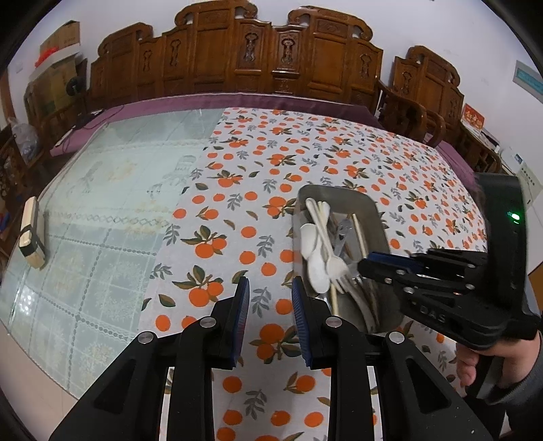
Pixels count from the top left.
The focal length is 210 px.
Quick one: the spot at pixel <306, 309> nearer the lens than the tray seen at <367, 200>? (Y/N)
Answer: Y
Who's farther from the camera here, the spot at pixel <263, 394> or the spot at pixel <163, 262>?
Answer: spot at pixel <163, 262>
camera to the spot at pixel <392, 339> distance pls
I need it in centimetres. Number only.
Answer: 6
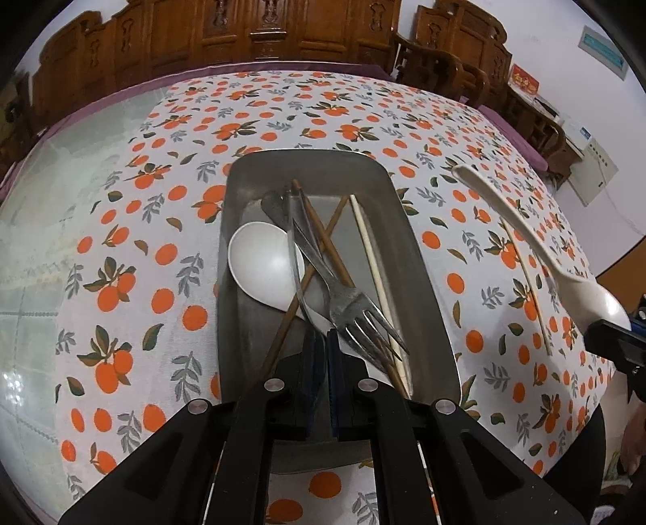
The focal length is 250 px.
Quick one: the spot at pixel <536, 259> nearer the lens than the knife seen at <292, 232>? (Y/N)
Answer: N
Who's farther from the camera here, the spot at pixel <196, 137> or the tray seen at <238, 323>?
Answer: spot at pixel <196, 137>
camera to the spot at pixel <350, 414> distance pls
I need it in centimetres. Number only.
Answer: 7
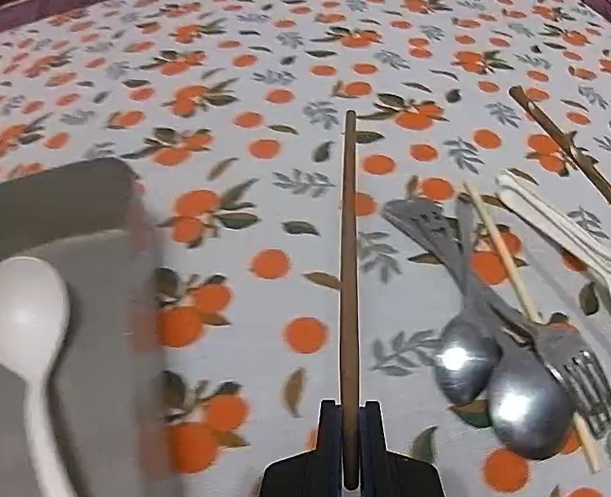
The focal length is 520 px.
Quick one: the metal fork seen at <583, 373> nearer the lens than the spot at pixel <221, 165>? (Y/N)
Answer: Y
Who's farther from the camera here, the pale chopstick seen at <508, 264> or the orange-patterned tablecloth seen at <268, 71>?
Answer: orange-patterned tablecloth
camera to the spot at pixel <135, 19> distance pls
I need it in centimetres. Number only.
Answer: 53
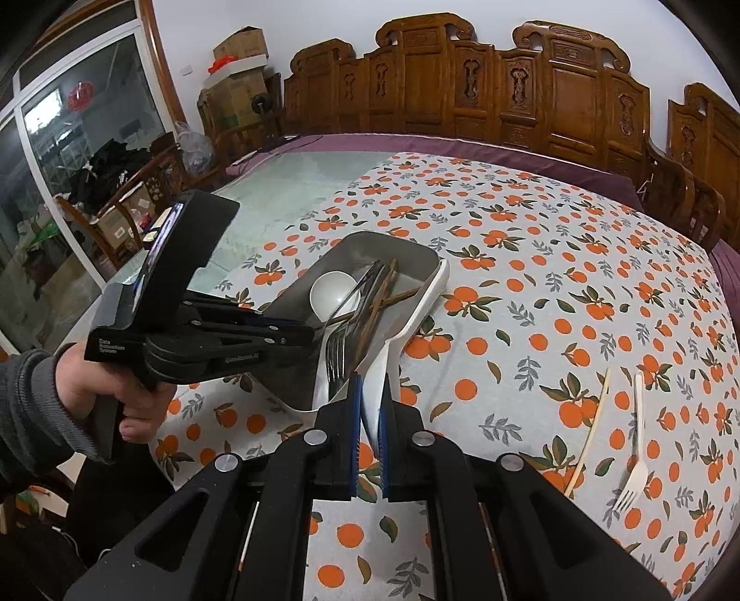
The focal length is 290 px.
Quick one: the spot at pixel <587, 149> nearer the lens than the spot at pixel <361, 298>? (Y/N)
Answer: N
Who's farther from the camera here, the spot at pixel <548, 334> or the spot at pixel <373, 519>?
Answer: spot at pixel <548, 334>
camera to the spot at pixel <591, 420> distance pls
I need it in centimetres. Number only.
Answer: 18
